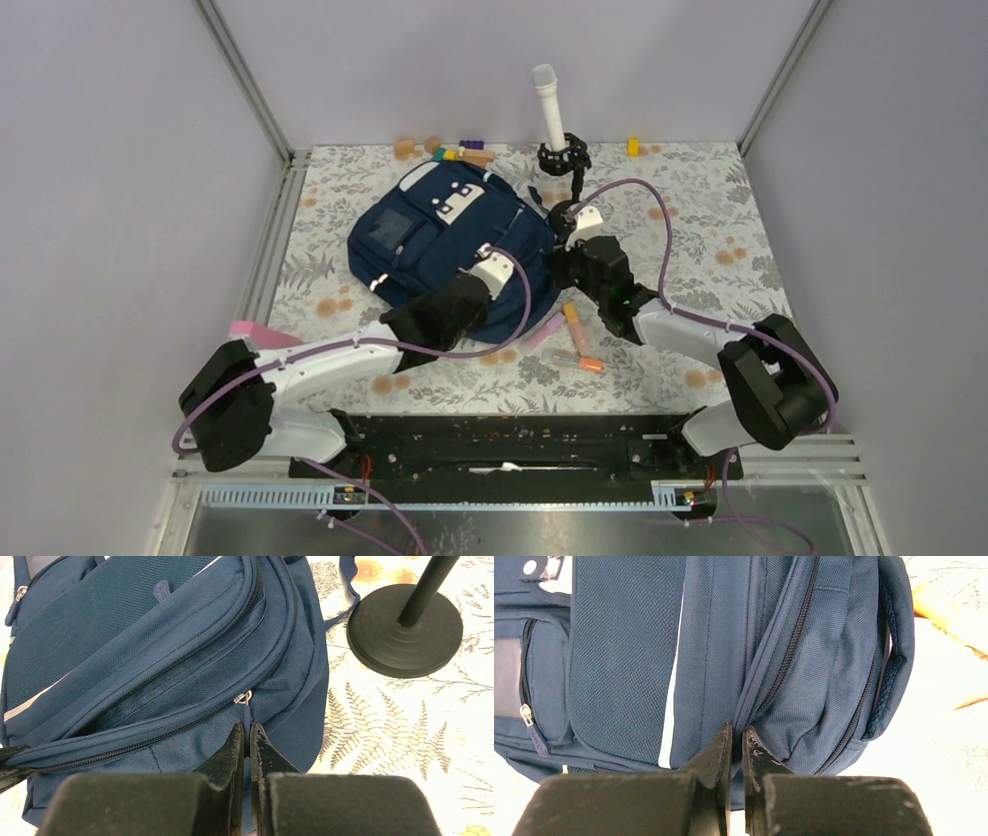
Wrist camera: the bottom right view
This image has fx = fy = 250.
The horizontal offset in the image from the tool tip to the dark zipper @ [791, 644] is 1 in to the right.
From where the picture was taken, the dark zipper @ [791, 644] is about 5 in away.
